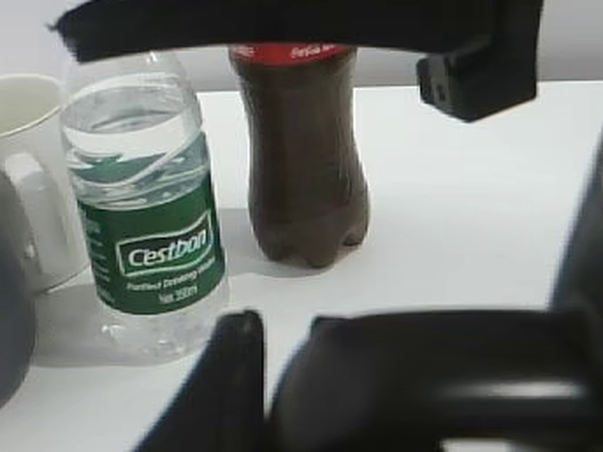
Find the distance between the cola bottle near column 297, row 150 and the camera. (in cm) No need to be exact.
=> 41 cm from the camera.
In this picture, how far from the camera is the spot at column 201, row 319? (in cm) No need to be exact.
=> The spot at column 201, row 319 sits about 39 cm away.
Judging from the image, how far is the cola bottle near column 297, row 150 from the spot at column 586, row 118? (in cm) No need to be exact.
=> About 24 cm apart.
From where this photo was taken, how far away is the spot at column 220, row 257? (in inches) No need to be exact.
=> Looks like 15 in.
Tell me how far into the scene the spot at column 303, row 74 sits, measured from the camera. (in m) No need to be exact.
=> About 0.39 m.
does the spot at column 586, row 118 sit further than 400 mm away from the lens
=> yep
